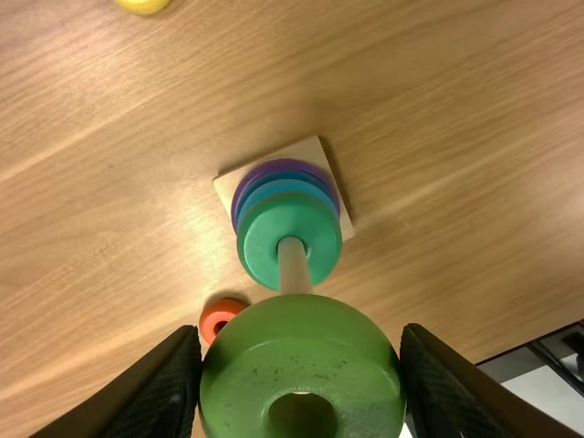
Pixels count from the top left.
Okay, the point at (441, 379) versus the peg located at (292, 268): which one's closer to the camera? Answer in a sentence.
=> Looking at the point at (441, 379) and the peg located at (292, 268), the camera sits closer to the point at (441, 379).
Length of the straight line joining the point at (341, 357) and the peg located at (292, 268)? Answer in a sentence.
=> A straight line from the point at (341, 357) to the peg located at (292, 268) would be 7.7 centimeters long.
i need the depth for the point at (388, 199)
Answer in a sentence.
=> As far as I can tell, the point at (388, 199) is 29.2 centimeters from the camera.
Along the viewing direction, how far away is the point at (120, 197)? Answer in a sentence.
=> The distance from the camera to the point at (120, 197) is 28.1 centimeters.
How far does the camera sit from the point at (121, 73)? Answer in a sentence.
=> From the lens, the point at (121, 73) is about 25.4 centimeters away.
